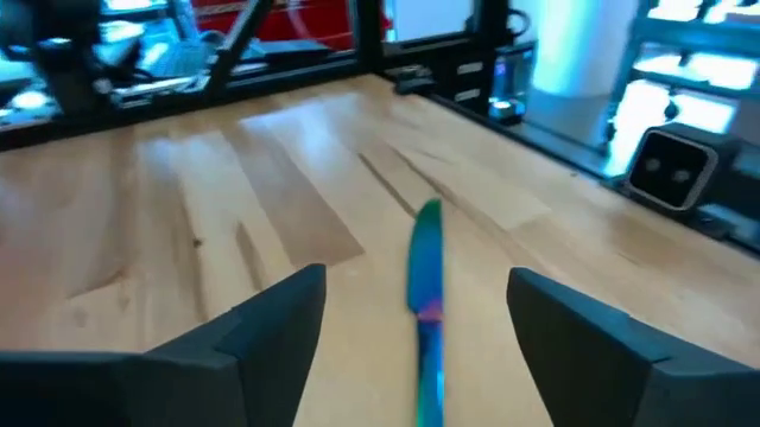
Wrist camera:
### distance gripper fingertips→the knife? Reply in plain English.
The gap is 11.4 cm.

